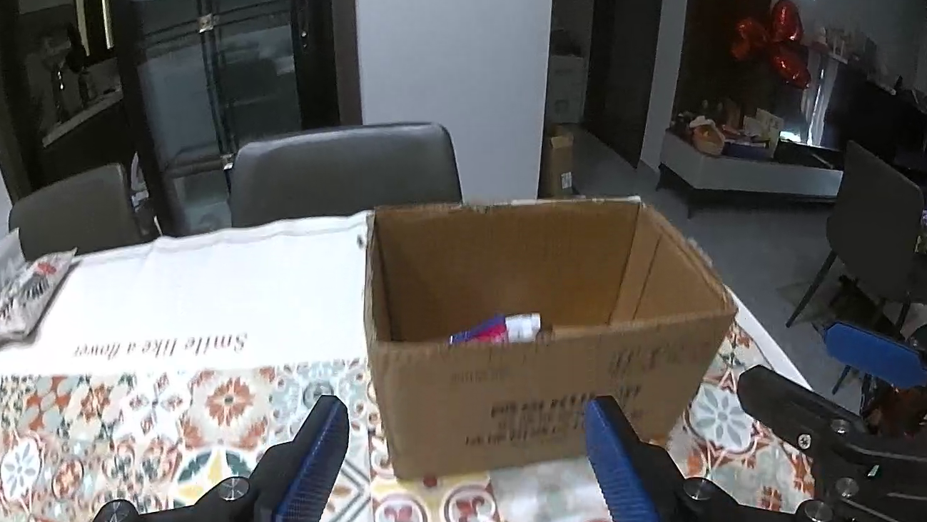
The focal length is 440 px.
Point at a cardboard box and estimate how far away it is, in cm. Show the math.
Position in the image: (480, 251)
Opposite edges: (535, 202), (567, 456)
Apparent size = sqrt((567 - 535)^2 + (456 - 202)^2) = 256 px
True size: about 19.9 cm
Distance = focal length * true size / apparent size = 440 * 19.9 / 256 = 34.2 cm
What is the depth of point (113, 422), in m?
0.321
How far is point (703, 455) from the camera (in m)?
0.318
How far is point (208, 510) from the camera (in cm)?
6.6
